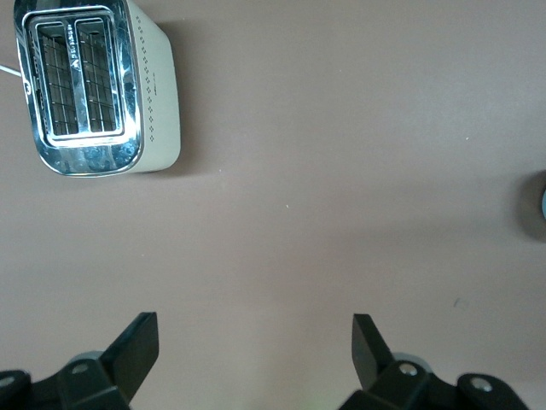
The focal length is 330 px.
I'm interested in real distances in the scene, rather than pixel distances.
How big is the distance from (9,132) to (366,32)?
0.67 metres

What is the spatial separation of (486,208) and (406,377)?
60.6cm

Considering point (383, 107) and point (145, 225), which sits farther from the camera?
point (145, 225)

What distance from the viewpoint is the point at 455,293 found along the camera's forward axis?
62.1 cm

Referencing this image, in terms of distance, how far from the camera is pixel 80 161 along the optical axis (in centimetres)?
44.9

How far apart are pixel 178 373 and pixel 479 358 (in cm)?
59.6

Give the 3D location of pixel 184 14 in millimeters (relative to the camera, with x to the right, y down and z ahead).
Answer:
(-158, -339, 571)

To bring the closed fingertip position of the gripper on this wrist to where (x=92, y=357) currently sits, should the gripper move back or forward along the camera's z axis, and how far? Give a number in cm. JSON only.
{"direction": "back", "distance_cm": 4.6}

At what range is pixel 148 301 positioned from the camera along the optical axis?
0.65 m

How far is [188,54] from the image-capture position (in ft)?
1.90

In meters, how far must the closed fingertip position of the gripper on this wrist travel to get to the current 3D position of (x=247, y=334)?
0.52

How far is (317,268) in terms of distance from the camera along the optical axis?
62.6 cm

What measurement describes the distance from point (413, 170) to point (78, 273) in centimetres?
66.9

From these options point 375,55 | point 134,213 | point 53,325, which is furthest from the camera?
point 53,325

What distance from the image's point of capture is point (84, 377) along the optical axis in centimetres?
10.2

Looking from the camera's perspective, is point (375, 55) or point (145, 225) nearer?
point (375, 55)

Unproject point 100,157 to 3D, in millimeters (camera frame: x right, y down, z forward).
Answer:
(-238, -69, 446)

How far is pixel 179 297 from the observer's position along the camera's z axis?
64.6cm

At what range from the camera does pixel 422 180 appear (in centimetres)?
59.4

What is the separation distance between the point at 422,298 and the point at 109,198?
624 mm

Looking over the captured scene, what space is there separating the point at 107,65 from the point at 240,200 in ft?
0.97

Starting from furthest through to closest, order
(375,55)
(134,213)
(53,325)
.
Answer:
(53,325) → (134,213) → (375,55)

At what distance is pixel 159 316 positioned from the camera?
654 mm

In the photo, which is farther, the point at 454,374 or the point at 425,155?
the point at 454,374

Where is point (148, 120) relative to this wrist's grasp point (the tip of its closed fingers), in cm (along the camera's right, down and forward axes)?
(-16.6, -18.4, 29.0)

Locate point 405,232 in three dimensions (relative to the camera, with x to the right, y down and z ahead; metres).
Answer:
(0.240, 0.044, 0.609)

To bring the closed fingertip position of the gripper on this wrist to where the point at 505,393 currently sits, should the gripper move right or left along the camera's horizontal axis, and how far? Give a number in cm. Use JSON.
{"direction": "right", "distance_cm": 7.5}
